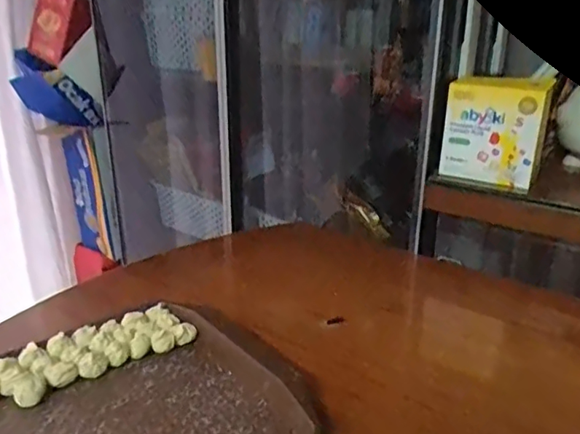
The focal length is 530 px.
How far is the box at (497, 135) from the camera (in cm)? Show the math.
Edge pixels: (506, 77), (484, 185)
Real size ≈ 16.8 cm
Size in pixels = √((506 - 484)² + (185 - 77)²) = 110 px
Distance from the camera = focal length × real size / size in pixels = 530 × 16.8 / 110 = 80.9 cm
